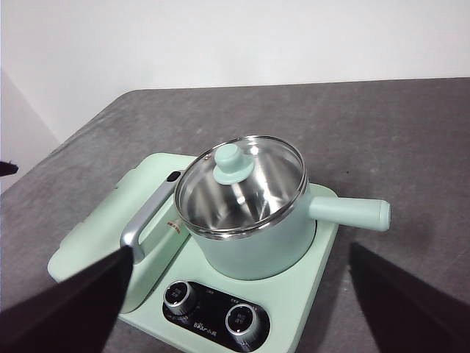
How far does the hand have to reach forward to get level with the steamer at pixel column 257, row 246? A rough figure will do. ~8 inches
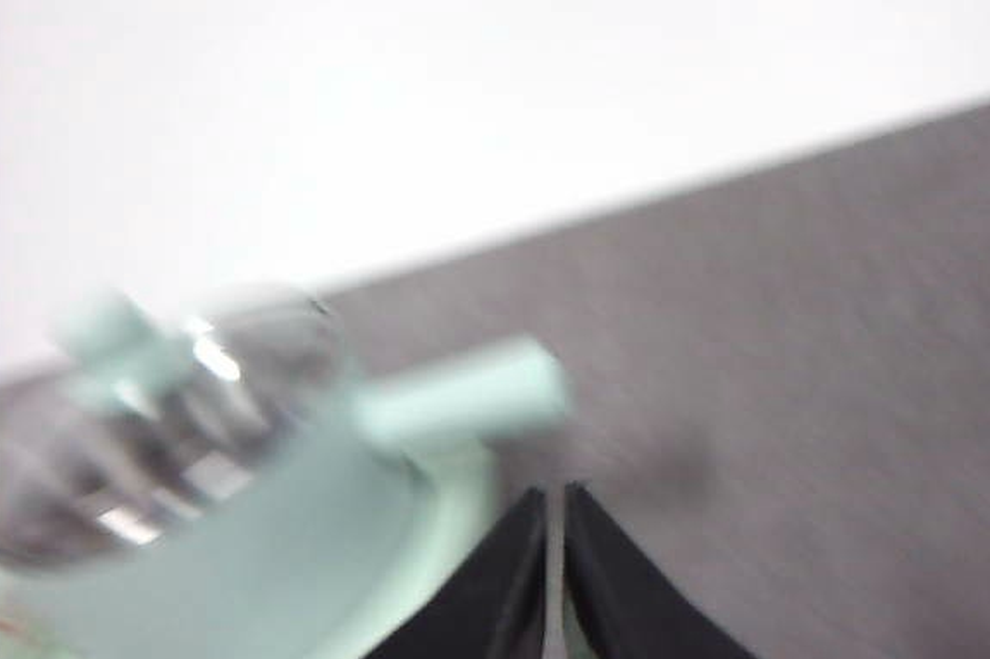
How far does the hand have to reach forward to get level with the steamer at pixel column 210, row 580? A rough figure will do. ~5 inches
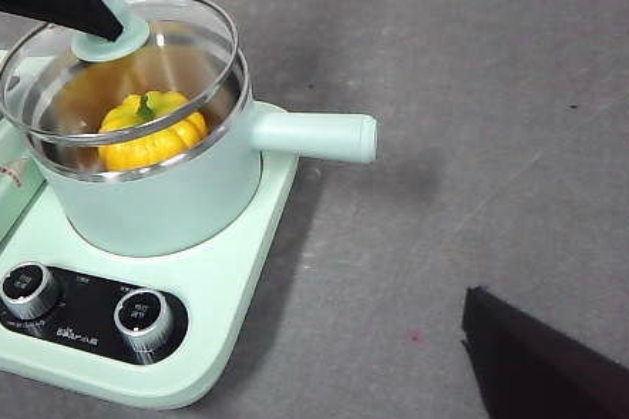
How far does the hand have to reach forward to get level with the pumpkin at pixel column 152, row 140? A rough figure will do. ~10 inches
